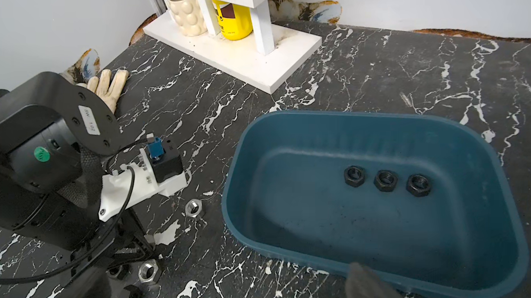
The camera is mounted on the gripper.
Relative to the gripper, how far over to the left or right is the teal storage box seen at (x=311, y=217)?
3.7 in right
Work out how far the teal storage box is from the camera's viewpoint.
~12.1 in
